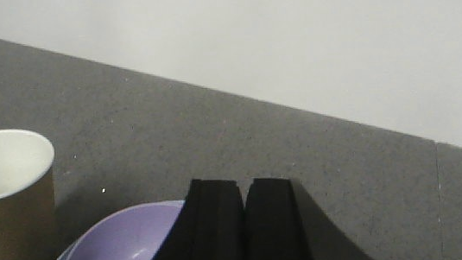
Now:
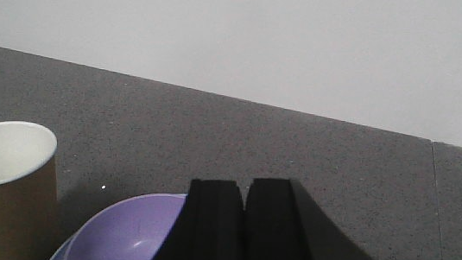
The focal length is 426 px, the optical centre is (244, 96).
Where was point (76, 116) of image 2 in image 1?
[76, 113]
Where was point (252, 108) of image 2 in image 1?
[254, 106]
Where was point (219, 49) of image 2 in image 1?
[221, 45]
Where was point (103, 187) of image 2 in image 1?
[103, 190]
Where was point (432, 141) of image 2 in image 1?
[436, 141]
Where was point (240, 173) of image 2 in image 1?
[241, 175]
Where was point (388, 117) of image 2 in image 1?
[391, 117]
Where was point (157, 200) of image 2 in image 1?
[157, 210]
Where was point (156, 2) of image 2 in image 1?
out of view
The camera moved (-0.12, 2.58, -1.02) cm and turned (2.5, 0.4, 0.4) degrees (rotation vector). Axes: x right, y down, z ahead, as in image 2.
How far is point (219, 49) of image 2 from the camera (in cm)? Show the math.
Same point in image 1: (221, 45)
Lens distortion: small
Corrected for the turn = (221, 45) rotated by (-2.5, -0.4, -0.4) degrees = (218, 64)
Shift in y = 64 - 49 = 15 px
Pixels from centre = 64 - 96 = -32 px
Depth = (focal length * move down - pixels from centre * move ahead) / shift = (426 * 2.58 - (-32) * (-1.02)) / 15 = (1099.08 - 32.64) / 15 = 1066.44 / 15 = 71.1 cm
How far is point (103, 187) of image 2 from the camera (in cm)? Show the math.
Same point in image 1: (103, 190)
Lens distortion: small
Corrected for the turn = (103, 190) rotated by (-2.5, -0.4, -0.4) degrees = (99, 211)
Shift in y = 211 - 187 = 24 px
Pixels from centre = 211 - 96 = 115 px
Depth = (focal length * move down - pixels from centre * move ahead) / shift = (426 * 2.58 - 115 * (-1.02)) / 24 = (1099.08 - (-117.3)) / 24 = 1216.38 / 24 = 50.7 cm
